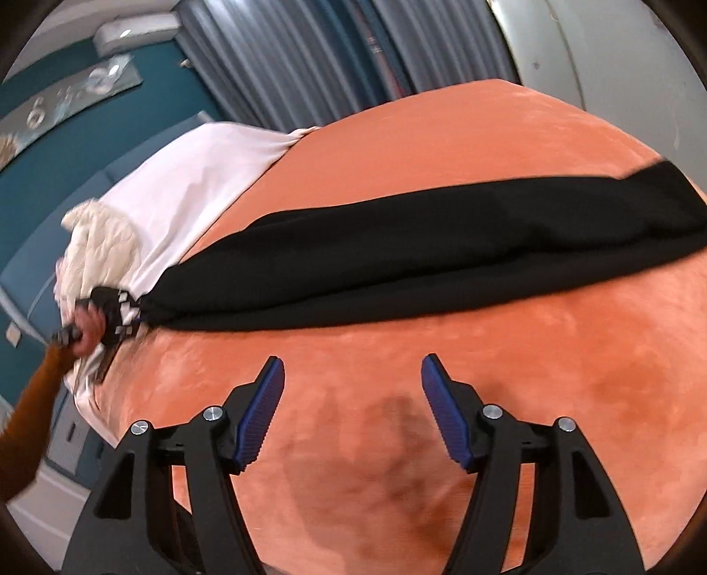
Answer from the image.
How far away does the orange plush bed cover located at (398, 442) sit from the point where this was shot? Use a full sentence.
The distance from the camera to the orange plush bed cover located at (398, 442) comes out to 15.7 cm.

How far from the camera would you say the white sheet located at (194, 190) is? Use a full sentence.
The white sheet located at (194, 190) appears at a camera distance of 77.2 cm.

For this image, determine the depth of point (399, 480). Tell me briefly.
From the lens, point (399, 480) is about 13.7 cm away.

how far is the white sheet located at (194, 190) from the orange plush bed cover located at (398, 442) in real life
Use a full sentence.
From the orange plush bed cover located at (398, 442) to the white sheet located at (194, 190) it is 94.4 cm.

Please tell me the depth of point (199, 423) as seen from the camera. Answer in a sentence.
The distance from the camera to point (199, 423) comes out to 7.1 cm.

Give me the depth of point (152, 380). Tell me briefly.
Point (152, 380) is at a depth of 31.4 cm.

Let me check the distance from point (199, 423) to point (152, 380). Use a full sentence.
A straight line from point (199, 423) to point (152, 380) would be 36.4 cm long.

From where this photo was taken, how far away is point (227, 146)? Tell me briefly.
Measured from the camera, point (227, 146) is 92.4 cm away.

